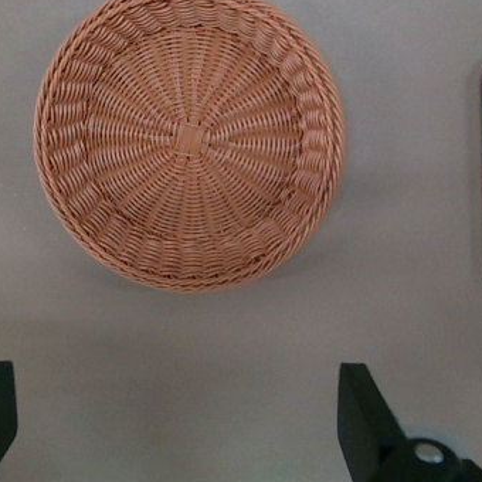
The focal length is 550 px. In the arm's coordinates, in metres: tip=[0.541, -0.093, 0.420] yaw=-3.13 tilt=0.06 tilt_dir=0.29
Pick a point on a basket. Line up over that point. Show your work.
Basket: pixel (192, 119)
Spot straight below the gripper: (232, 173)
Gap right in the image ≈ -0.040 m
Gap up in the image ≈ 0.054 m
Image right, in the arm's axes = (cos(yaw), sin(yaw)) = (cos(-3.13), sin(-3.13)) = (-1.000, -0.012)
Image up, in the arm's axes = (-sin(yaw), cos(yaw)) = (0.012, -1.000)
Move = gap right × image right + gap up × image up = -0.040 × (-1.000, -0.012) + 0.054 × (0.012, -1.000) = (0.041, -0.054) m
New position = tip + move = (0.541, -0.093) + (0.041, -0.054) = (0.582, -0.147) m
Length of the move = √(0.041² + (-0.054)²) = 0.068 m
Lined up already (within 0.02 m)? 0.068 ≥ 0.02, so no
